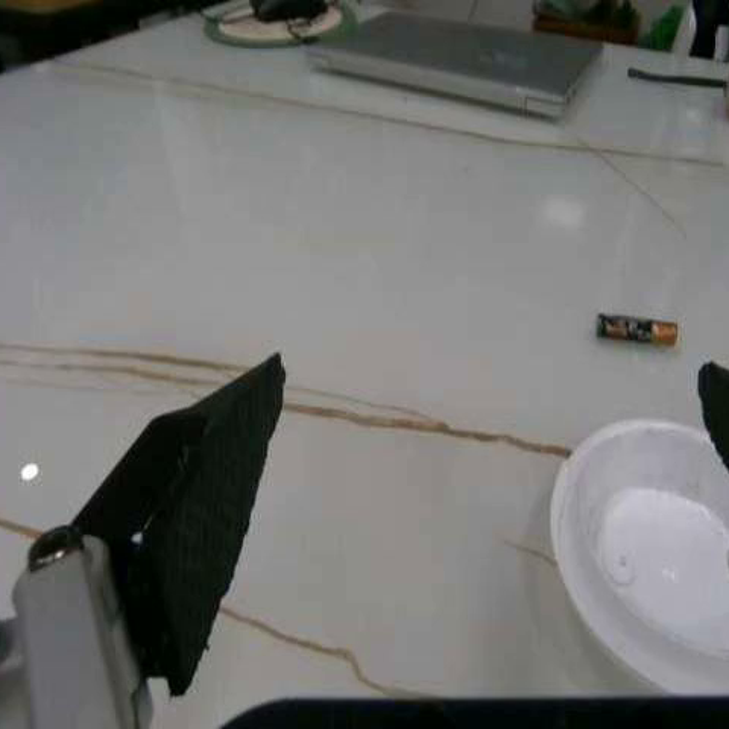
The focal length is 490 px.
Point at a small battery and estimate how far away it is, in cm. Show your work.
Location: (623, 327)
Edges: (598, 324), (676, 334)
Apparent size = sqrt((676 - 598)^2 + (334 - 324)^2) = 79 px
Physical size ≈ 4.1 cm
Distance from the camera = focal length * physical size / apparent size = 490 * 4.1 / 79 = 25.4 cm
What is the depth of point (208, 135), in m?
0.440
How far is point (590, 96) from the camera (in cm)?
49.7
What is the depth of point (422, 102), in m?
0.486
